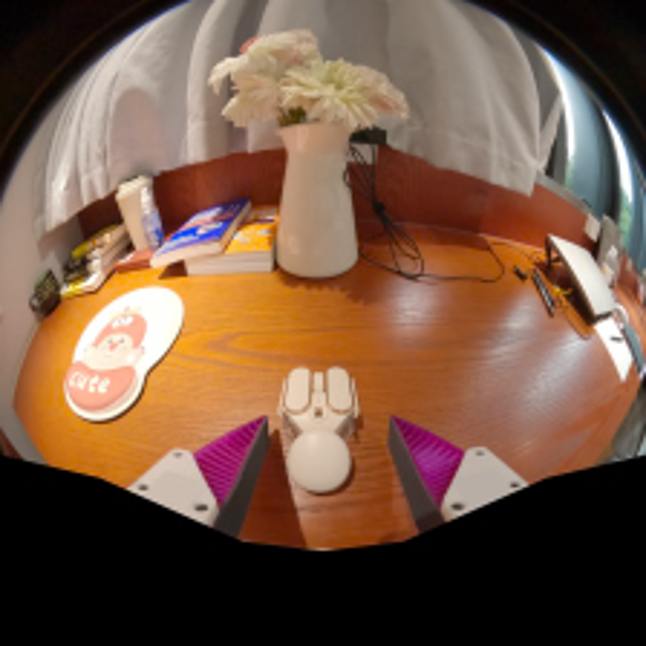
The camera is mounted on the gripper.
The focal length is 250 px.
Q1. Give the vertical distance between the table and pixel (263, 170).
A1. 125 mm

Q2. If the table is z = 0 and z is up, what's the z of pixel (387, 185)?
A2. 92 mm

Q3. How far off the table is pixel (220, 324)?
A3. 0 mm

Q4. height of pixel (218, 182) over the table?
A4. 110 mm

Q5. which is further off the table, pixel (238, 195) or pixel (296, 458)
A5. Pixel (238, 195)

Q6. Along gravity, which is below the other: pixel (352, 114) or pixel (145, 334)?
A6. Pixel (145, 334)

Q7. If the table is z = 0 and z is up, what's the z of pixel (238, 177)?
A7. 114 mm

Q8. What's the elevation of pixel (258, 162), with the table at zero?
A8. 144 mm

